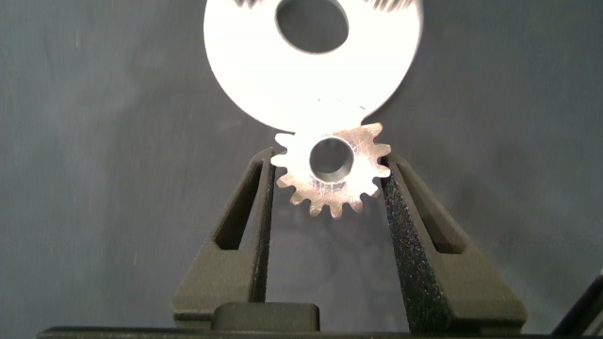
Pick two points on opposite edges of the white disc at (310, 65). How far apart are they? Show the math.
Real size ≈ 12.7 cm
Opposite edges: (211, 65), (409, 65)
Size in pixels = 409 − 211 = 198 px
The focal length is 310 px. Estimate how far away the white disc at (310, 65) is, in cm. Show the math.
Depth = focal length × real size / size in pixels = 310 × 12.7 / 198 = 19.9 cm
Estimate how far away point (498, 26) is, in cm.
20.7
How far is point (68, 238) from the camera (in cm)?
19.7
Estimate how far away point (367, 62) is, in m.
0.20
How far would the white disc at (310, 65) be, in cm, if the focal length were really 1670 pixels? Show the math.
Depth = focal length × real size / size in pixels = 1670 × 12.7 / 198 = 107.1 cm
